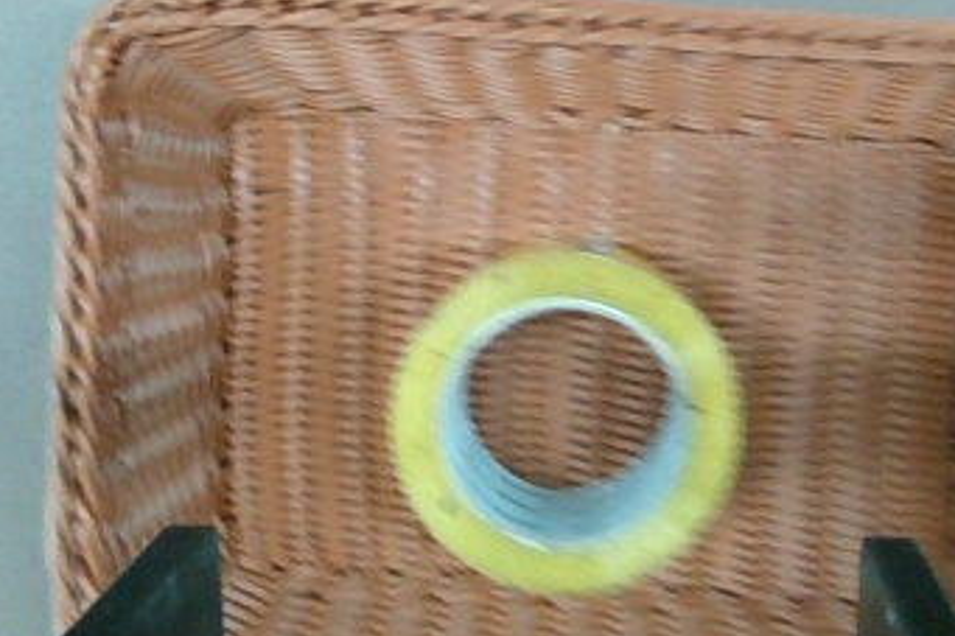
Q1. Is the statement that the tape outsizes the brown wicker basket @ x=897, y=208 in real life untrue?
A1. Yes

Q2. Turn this picture through a full turn: is the brown wicker basket @ x=897, y=208 then on the right or left of it?
A2. Right

